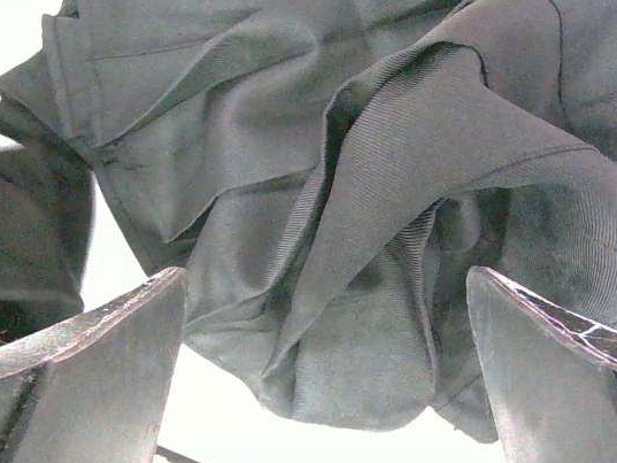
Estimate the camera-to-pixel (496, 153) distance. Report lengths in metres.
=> About 0.147 meters
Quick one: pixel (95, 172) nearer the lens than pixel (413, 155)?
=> No
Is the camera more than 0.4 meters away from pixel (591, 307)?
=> No
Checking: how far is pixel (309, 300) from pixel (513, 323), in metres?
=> About 0.099 meters
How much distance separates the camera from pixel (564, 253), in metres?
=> About 0.203 meters
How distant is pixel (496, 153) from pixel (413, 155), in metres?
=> About 0.026 meters
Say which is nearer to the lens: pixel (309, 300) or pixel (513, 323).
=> Pixel (513, 323)
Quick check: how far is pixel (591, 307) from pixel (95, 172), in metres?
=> About 0.290 meters
